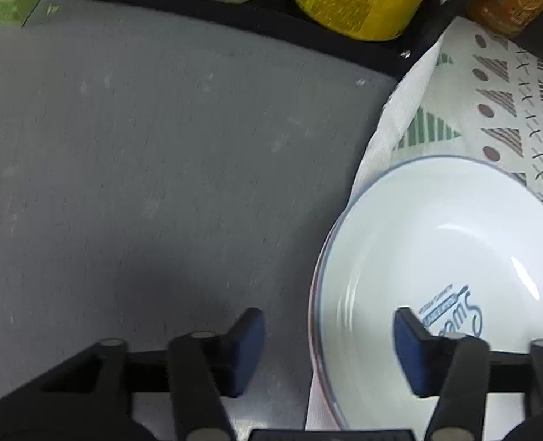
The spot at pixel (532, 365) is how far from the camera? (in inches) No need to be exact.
Roughly 3in from the viewpoint.
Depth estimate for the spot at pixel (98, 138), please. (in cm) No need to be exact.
I'd say 24cm.
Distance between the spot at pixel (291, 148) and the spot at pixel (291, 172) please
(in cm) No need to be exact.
That's roughly 2cm.
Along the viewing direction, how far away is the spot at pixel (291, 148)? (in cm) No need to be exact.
I'd estimate 26cm.
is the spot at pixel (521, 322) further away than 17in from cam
No
